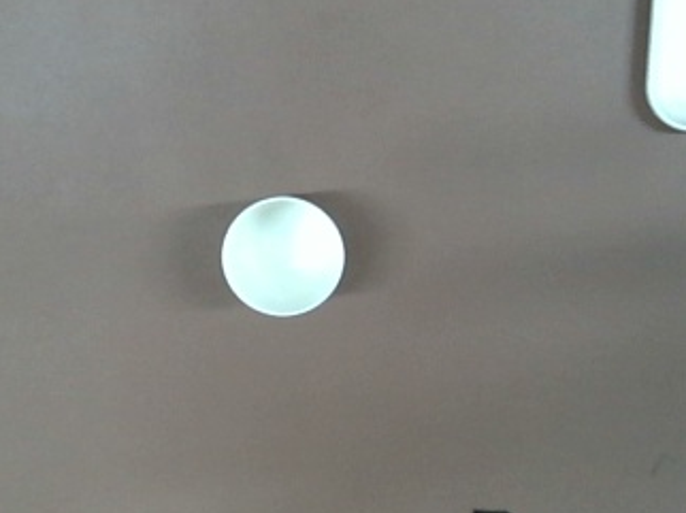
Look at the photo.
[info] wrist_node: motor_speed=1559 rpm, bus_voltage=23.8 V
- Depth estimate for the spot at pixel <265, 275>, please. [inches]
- In camera coordinates, the spot at pixel <265, 275> has a depth of 20.3 inches.
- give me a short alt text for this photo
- overhead view of a round white container on a grey-brown surface
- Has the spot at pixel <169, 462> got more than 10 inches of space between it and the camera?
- Yes
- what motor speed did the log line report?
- the log line reported a motor speed of 1559 rpm.
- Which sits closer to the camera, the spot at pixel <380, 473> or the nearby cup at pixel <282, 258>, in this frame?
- Of the spot at pixel <380, 473> and the nearby cup at pixel <282, 258>, the one in front from the camera's view is the nearby cup at pixel <282, 258>.
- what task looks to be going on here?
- not clear, maybe about to pick something up
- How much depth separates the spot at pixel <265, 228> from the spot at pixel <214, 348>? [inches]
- The spot at pixel <214, 348> is more remote from the camera than the spot at pixel <265, 228> by 4.0 inches.
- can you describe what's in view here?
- a round white cup or bowl sits on a plain grey-brown surface, seen from above. part of another white object with rounded corners pokes in at the top right, and there's a tiny dark bit at the bottom edge. the rest of the surface is mostly empty.
